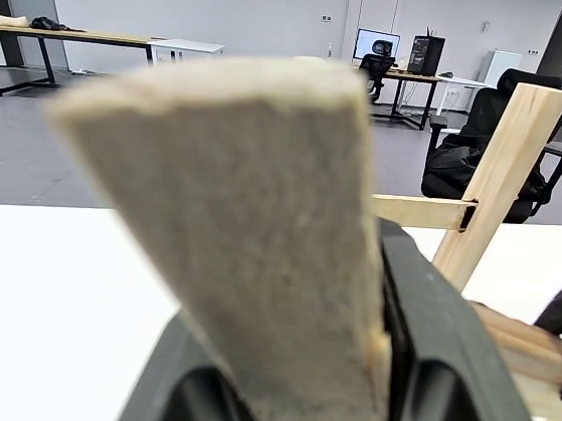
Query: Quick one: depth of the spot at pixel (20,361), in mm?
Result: 258 millimeters
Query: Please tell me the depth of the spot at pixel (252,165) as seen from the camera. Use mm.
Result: 43 millimeters
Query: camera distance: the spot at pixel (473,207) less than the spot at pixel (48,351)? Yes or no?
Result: yes
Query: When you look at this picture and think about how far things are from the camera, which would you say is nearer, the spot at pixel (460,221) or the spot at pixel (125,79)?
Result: the spot at pixel (125,79)
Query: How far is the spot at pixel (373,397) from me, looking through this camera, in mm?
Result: 61 millimeters
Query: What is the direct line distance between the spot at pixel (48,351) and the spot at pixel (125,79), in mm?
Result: 317 millimeters
